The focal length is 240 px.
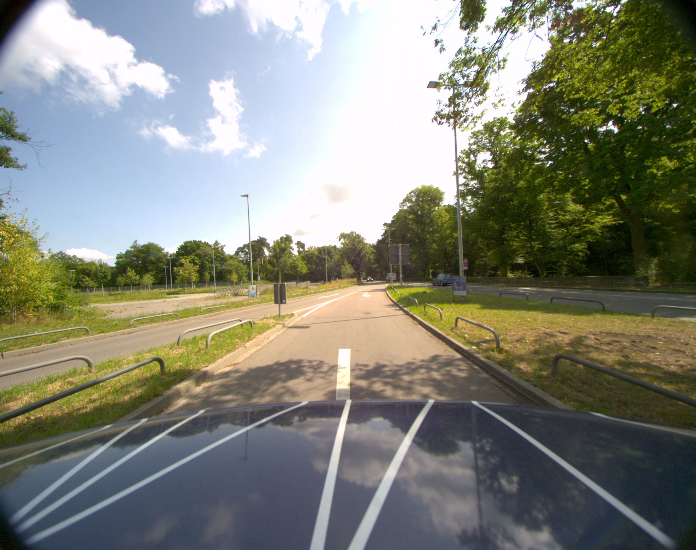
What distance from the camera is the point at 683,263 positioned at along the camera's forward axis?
14891 millimetres

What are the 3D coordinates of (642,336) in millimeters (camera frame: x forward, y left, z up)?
(4976, -5959, -1197)

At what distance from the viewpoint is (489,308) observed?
952cm

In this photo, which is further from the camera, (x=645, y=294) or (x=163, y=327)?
(x=645, y=294)

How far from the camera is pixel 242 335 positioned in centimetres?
659

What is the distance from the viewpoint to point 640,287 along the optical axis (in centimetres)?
1575

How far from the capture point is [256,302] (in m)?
16.0

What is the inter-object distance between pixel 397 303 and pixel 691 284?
1836 centimetres

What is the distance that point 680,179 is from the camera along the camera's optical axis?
45.9 feet

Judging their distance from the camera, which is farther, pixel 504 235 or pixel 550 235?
pixel 504 235

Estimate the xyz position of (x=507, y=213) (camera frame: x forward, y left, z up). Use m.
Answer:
(25.77, -16.70, 6.74)

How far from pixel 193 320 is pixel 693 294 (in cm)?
2424

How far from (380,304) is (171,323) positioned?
33.0 feet

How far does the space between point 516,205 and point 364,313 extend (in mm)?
22974

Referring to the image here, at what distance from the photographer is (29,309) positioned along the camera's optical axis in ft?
35.0

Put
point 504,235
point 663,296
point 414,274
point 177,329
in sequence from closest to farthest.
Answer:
point 177,329 → point 663,296 → point 504,235 → point 414,274

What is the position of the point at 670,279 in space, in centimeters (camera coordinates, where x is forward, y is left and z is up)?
(1557, -2043, -9)

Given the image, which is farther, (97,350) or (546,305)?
(546,305)

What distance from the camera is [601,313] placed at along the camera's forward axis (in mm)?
7871

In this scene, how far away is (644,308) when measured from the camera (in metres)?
8.98

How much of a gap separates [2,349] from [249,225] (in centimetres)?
1441

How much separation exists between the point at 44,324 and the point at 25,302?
1.37 metres

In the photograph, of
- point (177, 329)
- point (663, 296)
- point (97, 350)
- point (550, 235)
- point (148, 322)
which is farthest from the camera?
point (550, 235)
